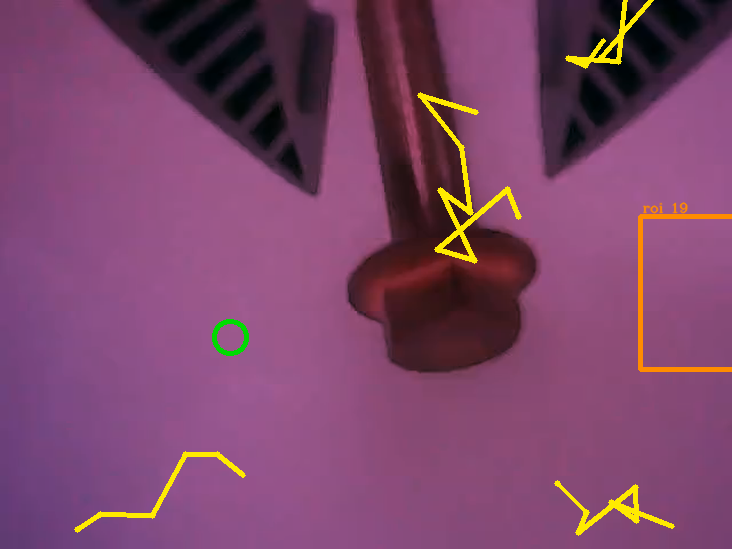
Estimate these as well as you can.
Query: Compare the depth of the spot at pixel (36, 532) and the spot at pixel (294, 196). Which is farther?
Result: spot at pixel (36, 532)
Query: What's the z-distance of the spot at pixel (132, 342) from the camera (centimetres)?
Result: 14.3
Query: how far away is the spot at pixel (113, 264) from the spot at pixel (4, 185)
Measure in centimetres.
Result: 3.3
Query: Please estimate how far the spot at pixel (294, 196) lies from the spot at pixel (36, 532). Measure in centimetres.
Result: 13.5
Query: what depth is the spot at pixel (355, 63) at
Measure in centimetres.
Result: 12.1
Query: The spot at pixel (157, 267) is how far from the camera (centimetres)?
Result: 13.7
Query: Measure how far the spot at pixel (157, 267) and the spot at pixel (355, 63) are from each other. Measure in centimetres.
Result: 7.3
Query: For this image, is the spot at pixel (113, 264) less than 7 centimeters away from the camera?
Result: nope
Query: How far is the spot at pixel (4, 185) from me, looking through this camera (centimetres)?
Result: 13.1
